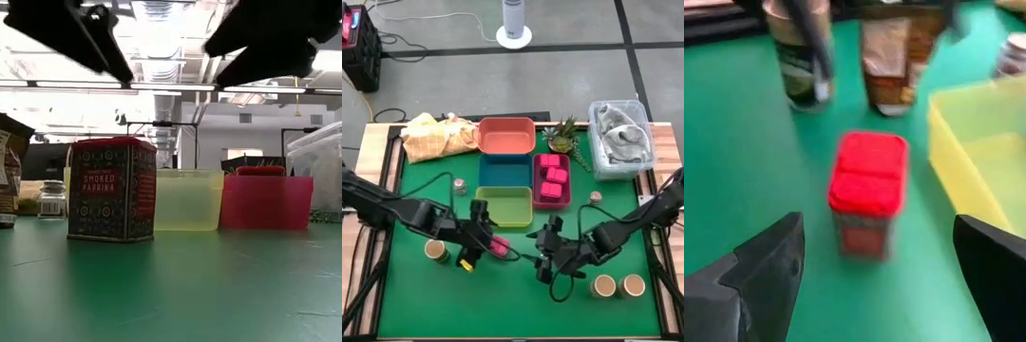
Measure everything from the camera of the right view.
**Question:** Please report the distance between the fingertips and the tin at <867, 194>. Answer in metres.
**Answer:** 0.07 m

